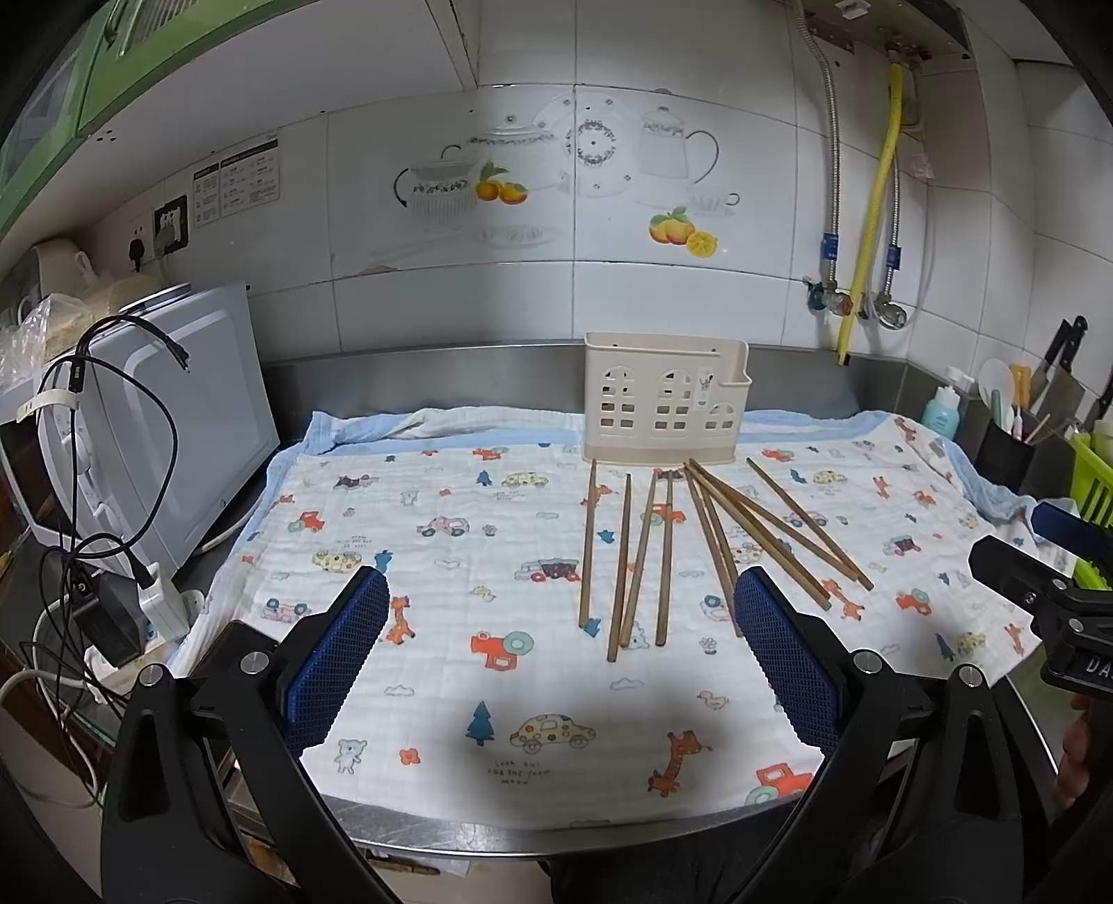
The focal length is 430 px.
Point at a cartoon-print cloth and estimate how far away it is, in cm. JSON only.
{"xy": [485, 711], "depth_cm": 23.6}
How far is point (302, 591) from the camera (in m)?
0.312
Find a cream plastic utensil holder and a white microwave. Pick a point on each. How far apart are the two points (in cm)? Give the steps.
Cream plastic utensil holder: at (662, 400), depth ≈ 46.3 cm
White microwave: at (218, 403), depth ≈ 37.6 cm
Offset across the image ≈ 50.8 cm
Depth offset = 46.3 - 37.6 = 8.7 cm
Total distance = sqrt(offset across the image^2 + depth offset^2) = sqrt(50.8^2 + 8.7^2) = 51.5 cm
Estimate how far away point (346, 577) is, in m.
0.334
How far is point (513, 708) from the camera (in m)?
0.239
